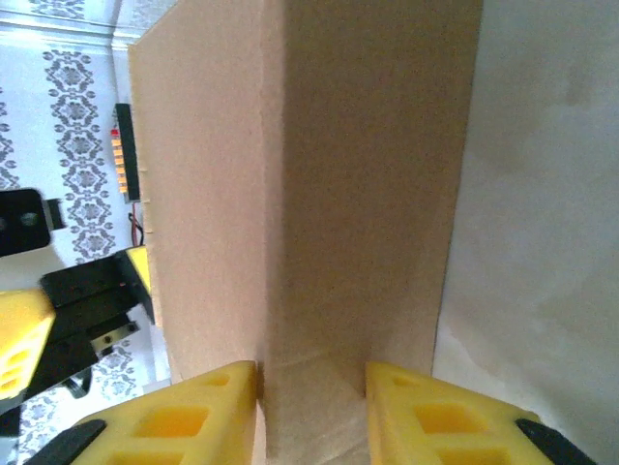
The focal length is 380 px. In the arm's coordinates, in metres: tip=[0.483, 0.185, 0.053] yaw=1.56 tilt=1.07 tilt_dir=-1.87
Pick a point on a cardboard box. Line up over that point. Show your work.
Cardboard box: pixel (302, 125)
Where the gripper would land: (312, 380)
Error right in the image: about 0.010 m (measured parallel to the ground, though from here the point appears left of the landing spot)
Error up in the image: about 0.059 m
Image right, in the arm's axes = (cos(yaw), sin(yaw)) = (cos(1.56), sin(1.56)) = (0.011, 1.000)
Image up, in the arm's axes = (-sin(yaw), cos(yaw)) = (-1.000, 0.011)
Move = error right * image right + error up * image up = 0.010 * (0.011, 1.000) + 0.059 * (-1.000, 0.011) = (-0.059, 0.011) m
Goal = tip + move = (0.483, 0.185) + (-0.059, 0.011) = (0.424, 0.196) m
Distance to move = sqrt((-0.059)^2 + 0.011^2) = 0.060 m
Already lined up (within 0.02 m)? 0.060 >= 0.02, so no
